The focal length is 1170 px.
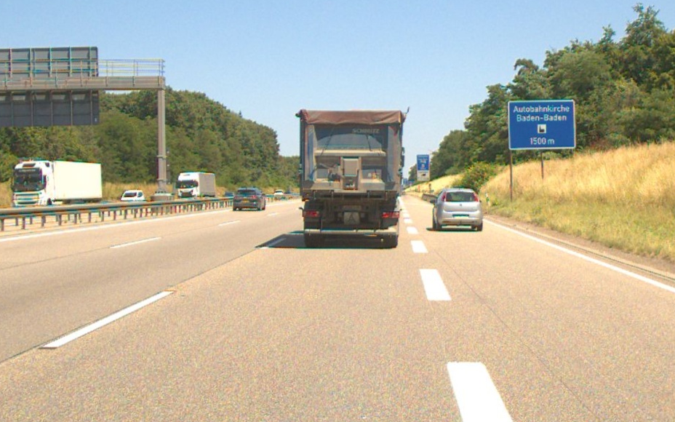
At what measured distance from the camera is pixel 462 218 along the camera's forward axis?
4072 centimetres

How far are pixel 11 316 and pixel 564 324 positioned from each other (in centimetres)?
648

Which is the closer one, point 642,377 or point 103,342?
point 642,377

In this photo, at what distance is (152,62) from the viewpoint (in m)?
70.5

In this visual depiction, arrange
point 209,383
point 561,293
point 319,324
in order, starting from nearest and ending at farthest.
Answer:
point 209,383 → point 319,324 → point 561,293

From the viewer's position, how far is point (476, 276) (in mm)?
20597

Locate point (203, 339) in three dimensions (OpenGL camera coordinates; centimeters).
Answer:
(-135, -124, -1198)

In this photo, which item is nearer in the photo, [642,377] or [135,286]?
[642,377]

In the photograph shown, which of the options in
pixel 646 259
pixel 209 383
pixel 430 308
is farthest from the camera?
pixel 646 259

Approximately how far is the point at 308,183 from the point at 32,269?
7.75m

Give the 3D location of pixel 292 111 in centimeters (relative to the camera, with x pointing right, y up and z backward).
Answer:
(-106, 226, -2808)

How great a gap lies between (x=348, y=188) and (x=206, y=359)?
17.5 metres

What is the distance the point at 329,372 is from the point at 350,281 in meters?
9.79

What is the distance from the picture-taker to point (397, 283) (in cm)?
1942

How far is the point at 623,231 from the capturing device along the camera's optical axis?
31989 mm

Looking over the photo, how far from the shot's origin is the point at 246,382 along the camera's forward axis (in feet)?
30.4

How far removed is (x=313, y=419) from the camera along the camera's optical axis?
7.78 metres

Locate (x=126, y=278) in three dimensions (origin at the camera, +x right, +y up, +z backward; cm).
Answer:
(-356, -107, -2001)

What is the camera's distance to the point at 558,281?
19.6 meters

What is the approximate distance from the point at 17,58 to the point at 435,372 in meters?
66.2

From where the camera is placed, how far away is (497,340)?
12.0m

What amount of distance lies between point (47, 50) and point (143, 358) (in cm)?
6411

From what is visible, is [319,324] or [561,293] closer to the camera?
[319,324]
